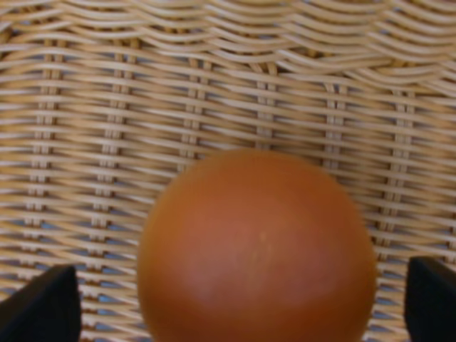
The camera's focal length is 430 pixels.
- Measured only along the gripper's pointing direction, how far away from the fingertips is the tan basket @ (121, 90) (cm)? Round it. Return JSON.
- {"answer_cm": 6}
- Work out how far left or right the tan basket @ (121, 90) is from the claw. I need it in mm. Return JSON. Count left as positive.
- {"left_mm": 40}
